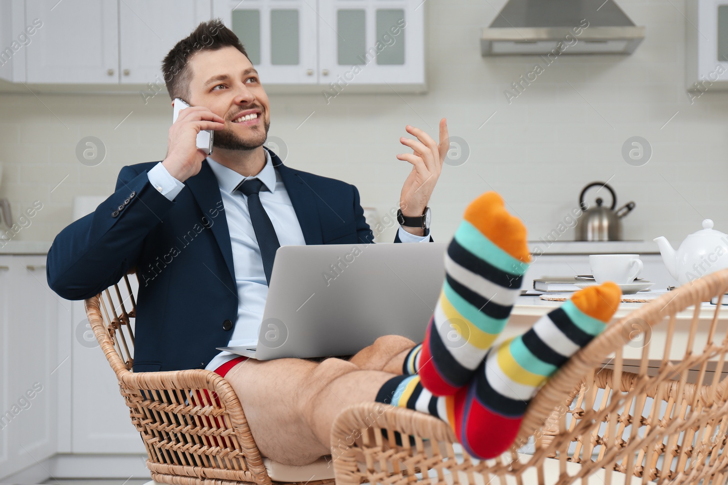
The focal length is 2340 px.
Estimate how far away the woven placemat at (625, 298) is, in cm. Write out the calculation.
Opposite edges: (539, 297), (663, 294)
Actual span ≈ 28.1 cm
Apparent span = sqrt((663 - 539)^2 + (297 - 294)^2) = 124 px
Distance = focal length * actual span / apparent span = 2340 * 28.1 / 124 = 530.3 cm
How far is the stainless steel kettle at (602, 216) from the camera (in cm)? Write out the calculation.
Opposite edges: (579, 204), (635, 204)
Actual span ≈ 20.3 cm
Apparent span = 635 - 579 = 56 px
Distance = focal length * actual span / apparent span = 2340 * 20.3 / 56 = 848.2 cm
